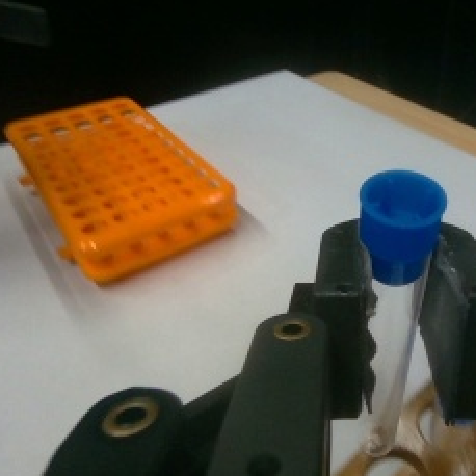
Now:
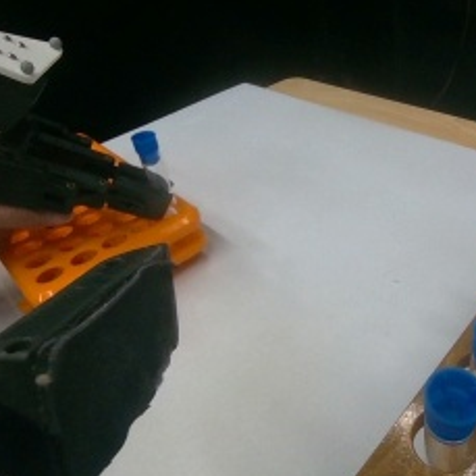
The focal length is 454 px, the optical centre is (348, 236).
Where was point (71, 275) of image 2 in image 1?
[114, 231]
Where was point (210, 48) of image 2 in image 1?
[254, 30]
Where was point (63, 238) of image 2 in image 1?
[105, 194]
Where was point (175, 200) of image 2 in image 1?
[212, 176]
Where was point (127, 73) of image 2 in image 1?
[171, 44]
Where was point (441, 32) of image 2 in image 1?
out of view
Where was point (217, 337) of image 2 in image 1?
[238, 309]
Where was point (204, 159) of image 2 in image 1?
[241, 139]
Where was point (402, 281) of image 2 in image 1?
hidden
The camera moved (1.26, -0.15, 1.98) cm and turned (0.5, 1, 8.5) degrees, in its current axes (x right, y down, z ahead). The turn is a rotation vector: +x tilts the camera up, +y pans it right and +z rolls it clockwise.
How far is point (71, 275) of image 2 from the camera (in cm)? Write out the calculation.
Match in image 1: (114, 231)
Lens distortion: small
Corrected for the turn = (114, 231) rotated by (-0.5, -1, -8.5) degrees = (106, 270)
Parallax in x = 106 − 71 = 35 px
Pixels from centre = 106 − 348 = -242 px
Depth = (focal length × move right − pixels from centre × move ahead) ÷ parallax = (454 × 1.26 − (-242) × 1.98) ÷ 35 = (572.04 − (-479.16)) ÷ 35 = 1051.2 ÷ 35 = 30.0 cm
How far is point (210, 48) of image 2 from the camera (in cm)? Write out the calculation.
Match in image 1: (254, 30)
Lens distortion: small
Corrected for the turn = (254, 30) rotated by (-0.5, -1, -8.5) degrees = (217, 51)
Parallax in x = 217 − 210 = 7 px, too small to triangulate
Depth ≈ 120.4 cm
